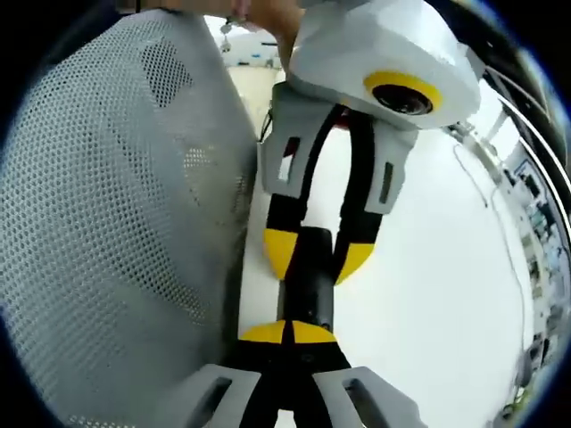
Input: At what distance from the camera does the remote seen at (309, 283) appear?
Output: Close to 13.3 cm.
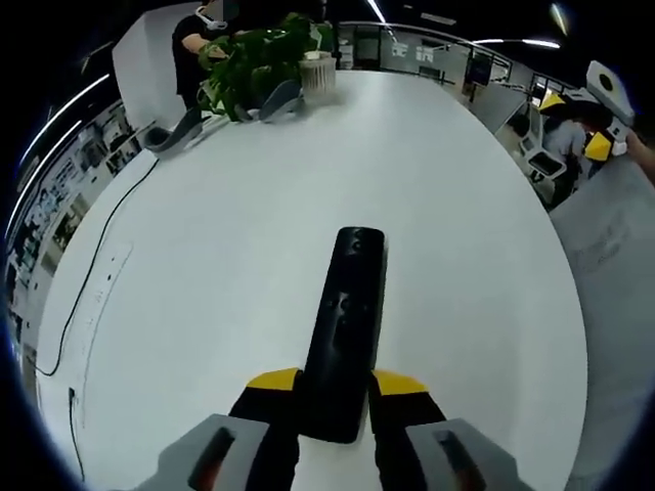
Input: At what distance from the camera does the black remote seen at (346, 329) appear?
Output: Close to 12.1 cm.
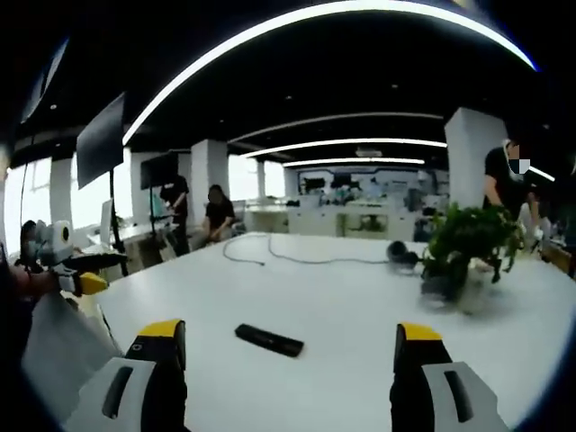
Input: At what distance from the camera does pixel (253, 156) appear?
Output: Close to 552.1 cm.
